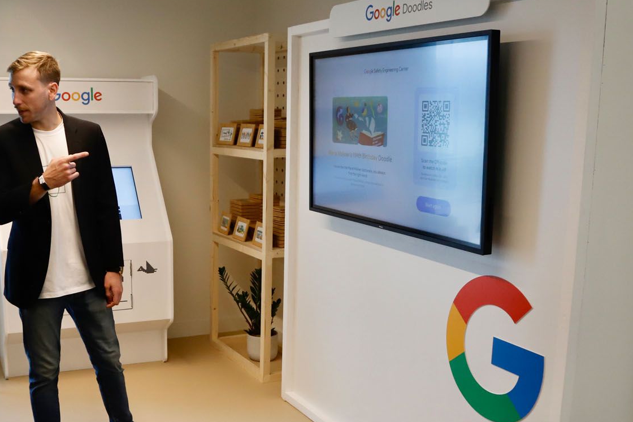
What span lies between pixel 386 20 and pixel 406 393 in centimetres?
158

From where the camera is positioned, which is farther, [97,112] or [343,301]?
[97,112]

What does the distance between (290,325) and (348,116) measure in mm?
1304

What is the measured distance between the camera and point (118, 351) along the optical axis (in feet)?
10.1

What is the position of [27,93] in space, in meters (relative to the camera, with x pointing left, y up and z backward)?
(1.16, 0.47, -2.86)

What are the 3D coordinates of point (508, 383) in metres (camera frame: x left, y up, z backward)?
(-0.69, -0.62, -2.65)

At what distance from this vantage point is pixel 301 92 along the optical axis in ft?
12.7

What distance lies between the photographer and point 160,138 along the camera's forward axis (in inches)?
201

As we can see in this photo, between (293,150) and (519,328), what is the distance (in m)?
1.74

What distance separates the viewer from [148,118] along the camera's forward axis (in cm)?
487

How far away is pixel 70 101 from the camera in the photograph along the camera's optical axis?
4.45 m

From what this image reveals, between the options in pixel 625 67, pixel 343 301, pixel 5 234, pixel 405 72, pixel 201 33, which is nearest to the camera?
pixel 625 67

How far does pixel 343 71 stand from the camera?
341cm

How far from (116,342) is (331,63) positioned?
1.63 metres

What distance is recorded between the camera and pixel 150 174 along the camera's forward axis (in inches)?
189

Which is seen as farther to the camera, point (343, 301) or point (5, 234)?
point (5, 234)

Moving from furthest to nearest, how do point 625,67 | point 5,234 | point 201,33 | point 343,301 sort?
point 201,33 > point 5,234 > point 343,301 > point 625,67

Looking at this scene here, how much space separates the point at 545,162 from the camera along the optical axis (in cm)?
251

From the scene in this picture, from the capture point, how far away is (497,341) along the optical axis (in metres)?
2.70

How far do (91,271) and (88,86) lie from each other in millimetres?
1913

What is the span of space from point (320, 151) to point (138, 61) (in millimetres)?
1984

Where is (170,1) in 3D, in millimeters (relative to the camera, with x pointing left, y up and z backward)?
(1015, 1446, -5060)

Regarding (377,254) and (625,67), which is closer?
(625,67)
